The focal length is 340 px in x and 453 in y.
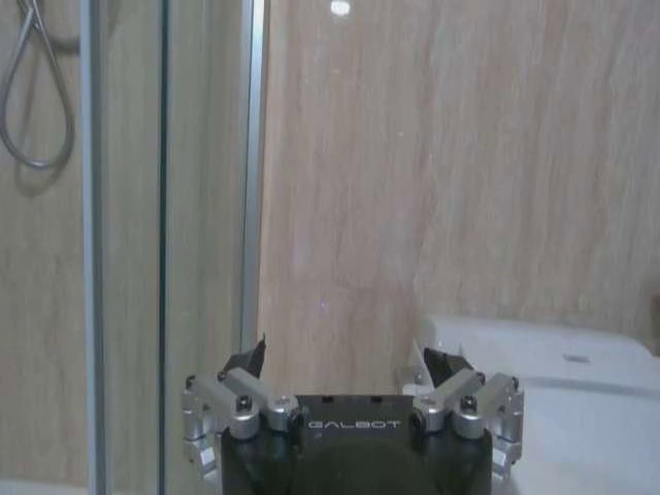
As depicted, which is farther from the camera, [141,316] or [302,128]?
[302,128]

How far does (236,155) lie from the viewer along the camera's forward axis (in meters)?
0.655

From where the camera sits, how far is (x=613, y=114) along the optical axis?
73.1 centimetres

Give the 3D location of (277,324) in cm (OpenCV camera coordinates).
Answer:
(-12.8, 11.1, 74.0)

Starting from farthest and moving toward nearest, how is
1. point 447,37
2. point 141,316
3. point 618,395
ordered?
point 447,37 → point 618,395 → point 141,316

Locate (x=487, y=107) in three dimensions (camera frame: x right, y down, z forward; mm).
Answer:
(336, -250, 731)

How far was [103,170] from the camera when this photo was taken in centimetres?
27.8

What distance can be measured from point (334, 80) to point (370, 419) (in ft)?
2.239

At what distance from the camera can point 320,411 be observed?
0.412 feet

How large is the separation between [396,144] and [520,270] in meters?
0.358

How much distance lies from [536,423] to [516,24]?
63.1cm

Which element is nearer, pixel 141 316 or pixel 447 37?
pixel 141 316

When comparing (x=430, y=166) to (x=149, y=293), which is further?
(x=430, y=166)

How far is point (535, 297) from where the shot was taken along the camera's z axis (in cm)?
76.7

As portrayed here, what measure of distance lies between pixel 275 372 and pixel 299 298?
13.7cm

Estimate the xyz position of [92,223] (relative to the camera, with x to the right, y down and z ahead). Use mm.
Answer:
(-200, -22, 271)

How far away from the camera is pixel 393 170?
0.736 m

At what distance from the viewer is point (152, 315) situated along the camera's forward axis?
0.366 m

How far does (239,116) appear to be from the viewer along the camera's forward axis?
651 millimetres

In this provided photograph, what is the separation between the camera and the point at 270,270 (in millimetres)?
734

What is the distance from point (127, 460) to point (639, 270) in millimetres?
1008

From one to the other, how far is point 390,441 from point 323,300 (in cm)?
63.2

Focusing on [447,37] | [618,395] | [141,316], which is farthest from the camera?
[447,37]
